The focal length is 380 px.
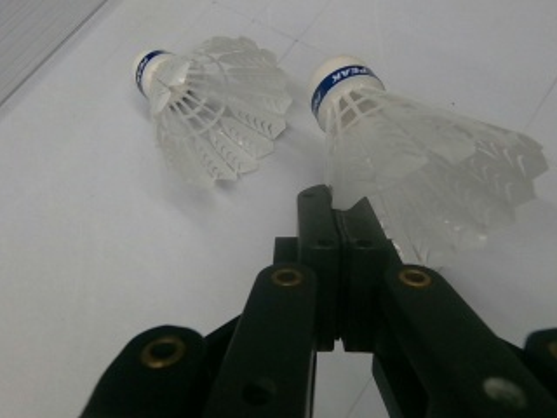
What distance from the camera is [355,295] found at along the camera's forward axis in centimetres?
7.9

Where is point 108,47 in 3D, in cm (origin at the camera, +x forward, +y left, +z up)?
(22.6, 9.9, 9.4)

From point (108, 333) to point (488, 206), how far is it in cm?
16.1

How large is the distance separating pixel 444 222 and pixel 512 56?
108 mm

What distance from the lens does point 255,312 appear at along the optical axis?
6.5 centimetres

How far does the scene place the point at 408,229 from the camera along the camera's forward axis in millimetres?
125

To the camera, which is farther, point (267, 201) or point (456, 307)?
point (267, 201)

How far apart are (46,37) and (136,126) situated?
97mm

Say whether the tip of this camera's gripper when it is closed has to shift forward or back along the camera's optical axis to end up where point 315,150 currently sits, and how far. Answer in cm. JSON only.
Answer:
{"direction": "forward", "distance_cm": 6.7}

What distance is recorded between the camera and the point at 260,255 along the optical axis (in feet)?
0.55

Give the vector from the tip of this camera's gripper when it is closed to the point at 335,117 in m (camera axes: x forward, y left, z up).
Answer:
(0.003, -0.002, 0.034)

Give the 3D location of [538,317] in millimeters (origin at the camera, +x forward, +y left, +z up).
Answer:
(137, -99, -41)

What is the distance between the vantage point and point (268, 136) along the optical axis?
185 mm

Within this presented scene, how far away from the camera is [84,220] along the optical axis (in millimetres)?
190

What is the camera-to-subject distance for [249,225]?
172mm

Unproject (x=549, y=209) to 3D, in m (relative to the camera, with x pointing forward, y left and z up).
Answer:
(0.149, -0.112, 0.000)

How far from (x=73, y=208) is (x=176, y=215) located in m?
0.06

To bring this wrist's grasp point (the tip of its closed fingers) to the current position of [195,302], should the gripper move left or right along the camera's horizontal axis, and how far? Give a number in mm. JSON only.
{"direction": "left", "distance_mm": 50}

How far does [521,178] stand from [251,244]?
0.353 feet

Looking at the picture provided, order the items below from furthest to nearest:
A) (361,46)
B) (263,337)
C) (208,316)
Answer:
(361,46)
(208,316)
(263,337)

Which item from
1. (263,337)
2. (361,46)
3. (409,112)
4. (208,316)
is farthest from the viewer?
(361,46)

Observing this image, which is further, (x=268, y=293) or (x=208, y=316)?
(x=208, y=316)

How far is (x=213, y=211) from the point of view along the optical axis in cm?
17.8

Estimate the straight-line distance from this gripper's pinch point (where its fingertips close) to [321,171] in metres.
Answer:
0.07

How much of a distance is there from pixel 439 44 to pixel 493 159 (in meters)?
0.10

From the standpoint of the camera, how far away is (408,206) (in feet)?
0.41

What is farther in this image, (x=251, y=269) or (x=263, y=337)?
(x=251, y=269)
